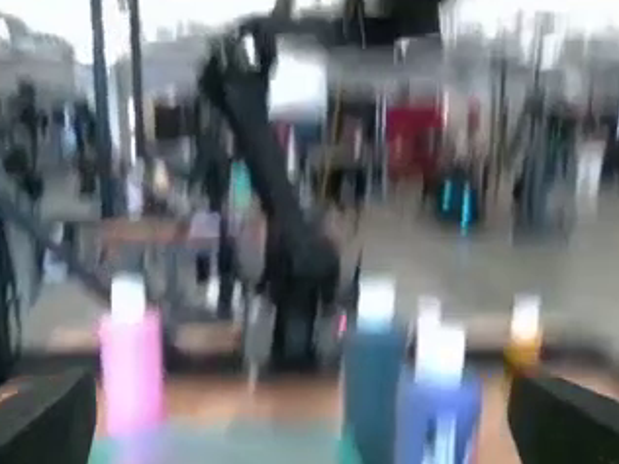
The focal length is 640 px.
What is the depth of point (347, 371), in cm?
49.8
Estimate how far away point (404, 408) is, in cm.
37.4
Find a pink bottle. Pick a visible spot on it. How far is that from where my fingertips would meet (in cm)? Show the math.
Where the fingertips would meet: pixel (311, 394), depth ≈ 10.9 cm
Pink bottle: pixel (132, 372), depth ≈ 51.5 cm
Forward = object depth - fingertip depth = 51.5 - 10.9 = 40.6 cm
Right of the fingertips ≈ -10.5 cm
Down from the fingertips ≈ 5.1 cm
Distance = √(forward² + right² + down²) = √(40.6² + (-10.5)² + 5.1²) = 42.2 cm
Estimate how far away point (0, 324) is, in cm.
75.2
